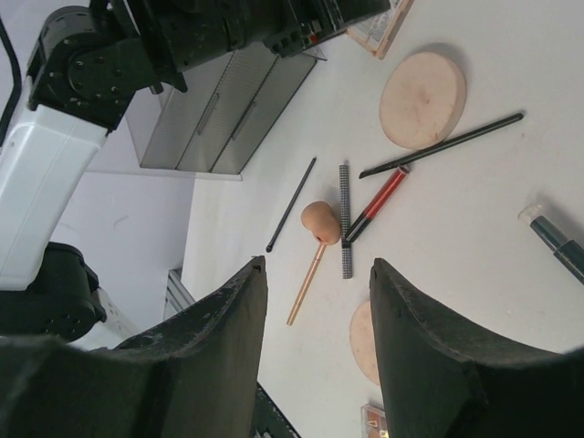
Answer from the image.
What depth would a depth sensor at the camera report for pixel x=31, y=116? In m, please. 0.292 m
What's the distance to pixel x=13, y=198 from the camera position? In m, please. 0.322 m
How far is it from pixel x=13, y=198 over to pixel x=234, y=137? In m, please. 0.294 m
Is pixel x=145, y=31 or is pixel x=261, y=121 the farther one from the camera? pixel x=261, y=121
